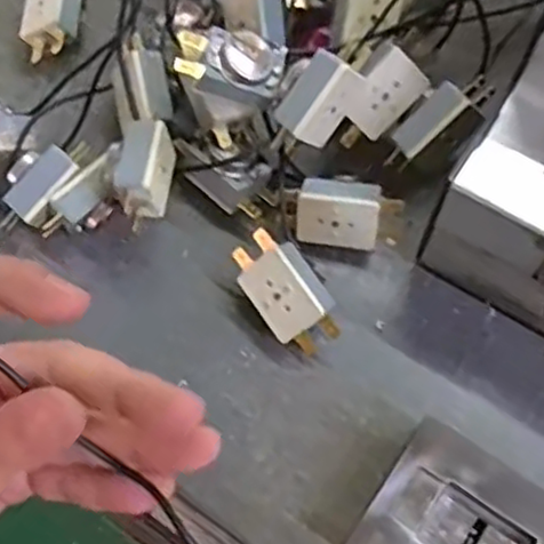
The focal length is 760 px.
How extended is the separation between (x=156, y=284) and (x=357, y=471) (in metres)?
0.131

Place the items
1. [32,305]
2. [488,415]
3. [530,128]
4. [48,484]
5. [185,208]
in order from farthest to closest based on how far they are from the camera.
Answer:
[185,208] > [488,415] > [530,128] > [48,484] > [32,305]

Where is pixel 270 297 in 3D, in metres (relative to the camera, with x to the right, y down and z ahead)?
(-0.001, 0.012, 0.350)

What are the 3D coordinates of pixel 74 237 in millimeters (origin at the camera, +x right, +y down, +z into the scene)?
(-102, -18, 384)

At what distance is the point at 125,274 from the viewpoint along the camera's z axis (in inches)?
14.83

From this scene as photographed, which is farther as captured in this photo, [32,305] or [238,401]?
[238,401]

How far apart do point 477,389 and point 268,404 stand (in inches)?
3.79

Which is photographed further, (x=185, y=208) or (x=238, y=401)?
(x=185, y=208)

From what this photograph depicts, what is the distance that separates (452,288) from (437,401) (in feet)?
0.188

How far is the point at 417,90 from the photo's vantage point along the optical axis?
372 millimetres

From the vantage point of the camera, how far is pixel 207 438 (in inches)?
8.85

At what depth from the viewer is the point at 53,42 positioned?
0.407 meters

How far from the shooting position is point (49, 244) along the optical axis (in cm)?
37.9

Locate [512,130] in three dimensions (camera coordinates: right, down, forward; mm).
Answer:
(97, -58, 320)

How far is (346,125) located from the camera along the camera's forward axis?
37.8 cm

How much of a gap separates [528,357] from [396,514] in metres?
0.103

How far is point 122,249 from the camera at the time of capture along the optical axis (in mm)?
386

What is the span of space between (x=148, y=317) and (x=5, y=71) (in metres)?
0.180

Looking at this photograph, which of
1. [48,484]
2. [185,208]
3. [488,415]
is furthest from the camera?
[185,208]

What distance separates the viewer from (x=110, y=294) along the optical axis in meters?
0.370

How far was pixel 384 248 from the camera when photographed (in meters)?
0.387

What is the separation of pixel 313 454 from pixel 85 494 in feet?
0.434
